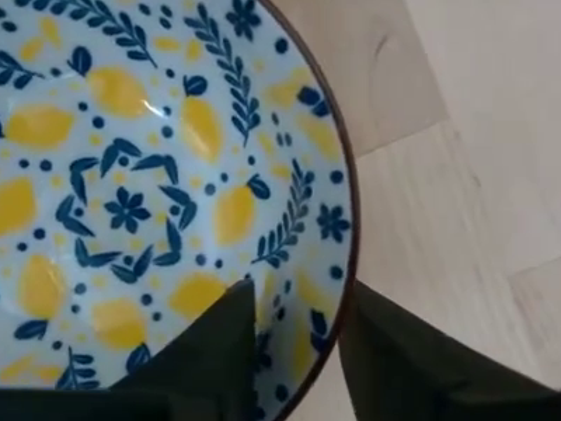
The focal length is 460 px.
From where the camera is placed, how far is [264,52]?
93mm

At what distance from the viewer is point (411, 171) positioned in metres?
0.139

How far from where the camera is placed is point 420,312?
14.0cm

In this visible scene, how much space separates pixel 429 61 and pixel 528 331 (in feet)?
0.284

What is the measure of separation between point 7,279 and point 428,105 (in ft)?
0.448

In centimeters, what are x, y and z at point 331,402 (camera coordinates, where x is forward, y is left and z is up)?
(14.3, -1.6, -6.1)

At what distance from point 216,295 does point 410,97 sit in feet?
0.268

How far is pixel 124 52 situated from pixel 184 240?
54mm

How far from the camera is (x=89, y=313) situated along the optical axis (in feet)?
0.428

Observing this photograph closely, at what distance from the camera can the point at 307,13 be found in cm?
13.7

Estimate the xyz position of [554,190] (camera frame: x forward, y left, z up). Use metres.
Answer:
(0.137, -0.080, 0.006)

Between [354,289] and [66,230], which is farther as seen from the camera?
[66,230]

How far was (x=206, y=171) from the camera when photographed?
0.127 m

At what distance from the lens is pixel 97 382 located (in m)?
0.123

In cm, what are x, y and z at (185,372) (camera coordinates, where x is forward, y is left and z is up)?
(6.0, 1.3, -2.2)

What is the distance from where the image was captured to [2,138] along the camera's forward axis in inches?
4.97

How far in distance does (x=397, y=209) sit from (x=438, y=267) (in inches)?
0.84

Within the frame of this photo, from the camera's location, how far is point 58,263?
0.430ft
